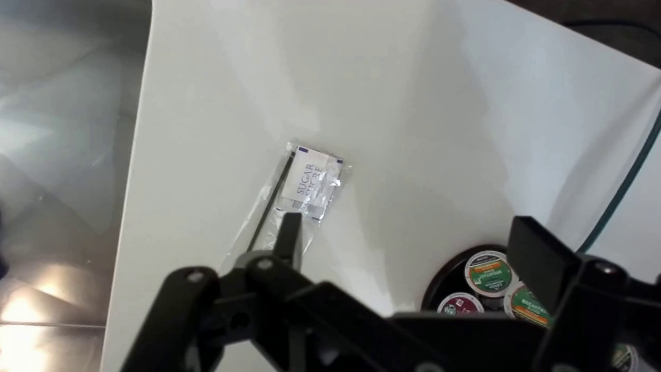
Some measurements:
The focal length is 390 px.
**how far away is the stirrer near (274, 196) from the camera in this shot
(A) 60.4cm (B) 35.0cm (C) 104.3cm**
B

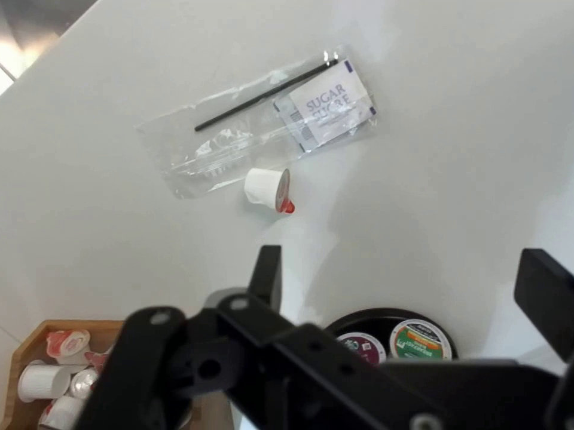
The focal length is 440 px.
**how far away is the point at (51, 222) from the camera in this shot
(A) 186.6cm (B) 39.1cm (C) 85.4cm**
B

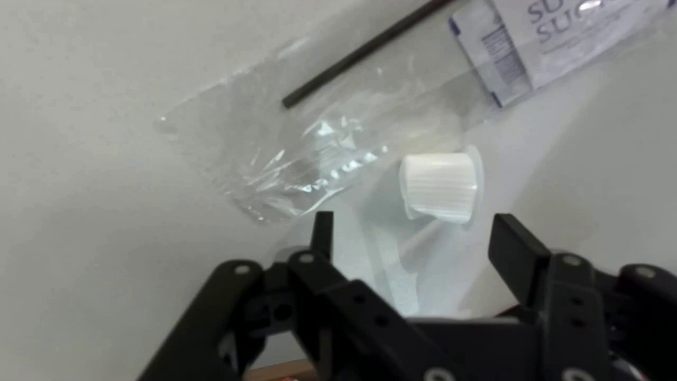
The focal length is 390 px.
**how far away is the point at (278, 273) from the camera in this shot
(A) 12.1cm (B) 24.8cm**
A

